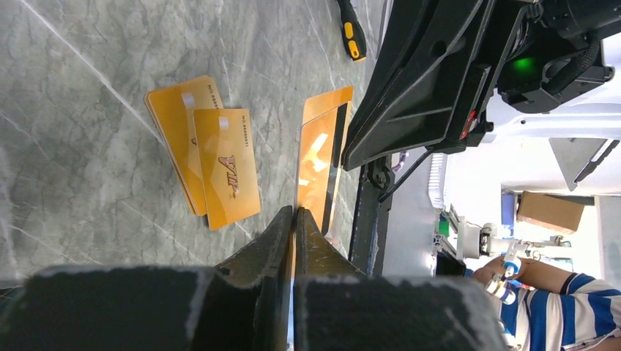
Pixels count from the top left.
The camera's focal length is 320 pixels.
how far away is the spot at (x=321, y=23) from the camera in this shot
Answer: roughly 36.3 cm
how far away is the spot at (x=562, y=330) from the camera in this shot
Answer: roughly 100.4 cm
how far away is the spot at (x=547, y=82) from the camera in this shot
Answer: roughly 25.5 cm
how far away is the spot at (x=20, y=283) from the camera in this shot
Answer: roughly 14.0 cm
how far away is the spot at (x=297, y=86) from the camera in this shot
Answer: roughly 32.3 cm
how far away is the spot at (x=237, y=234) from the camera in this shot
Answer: roughly 25.2 cm
